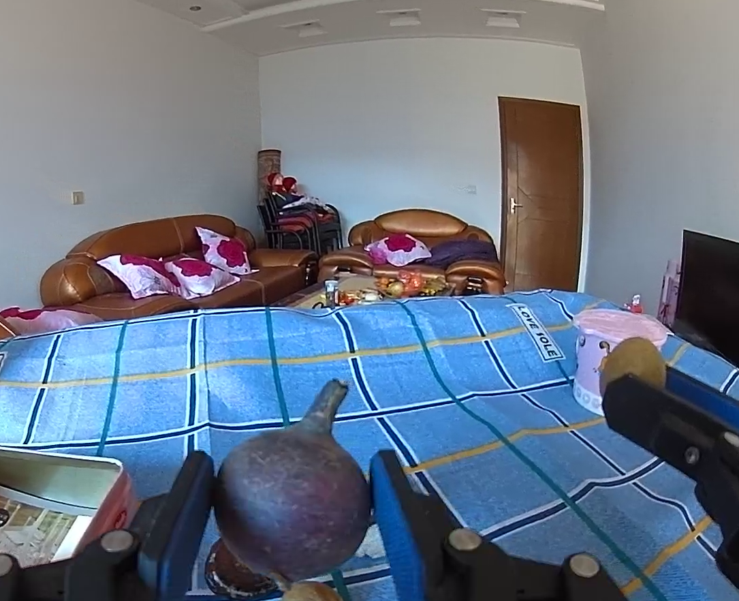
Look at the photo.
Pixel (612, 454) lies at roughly 29 centimeters from the camera.
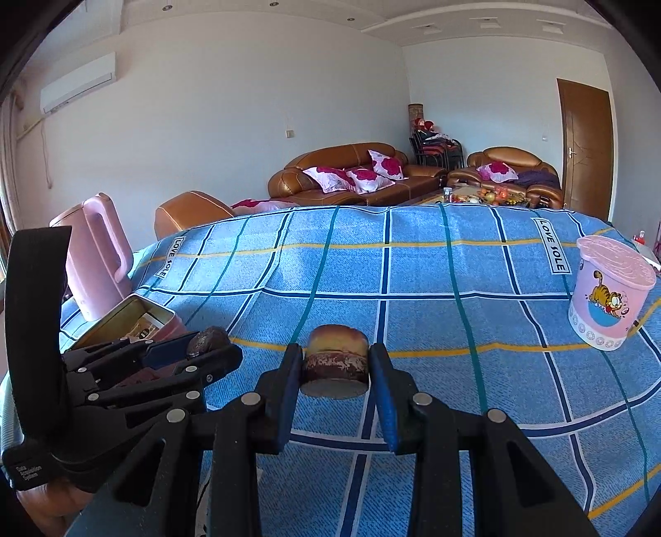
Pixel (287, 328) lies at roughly 24 centimeters from the camera.
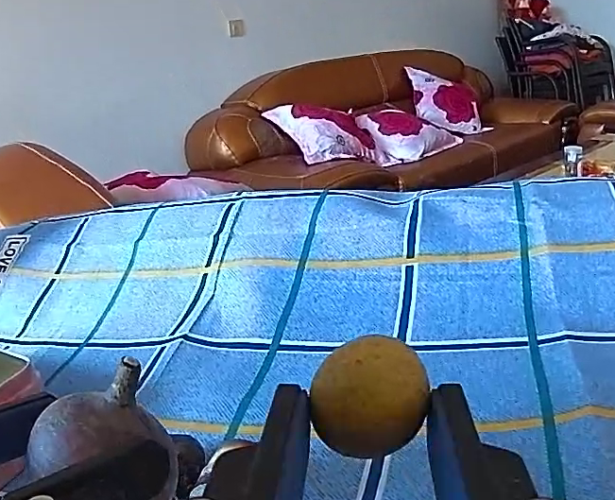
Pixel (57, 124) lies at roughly 229 centimeters from the camera.
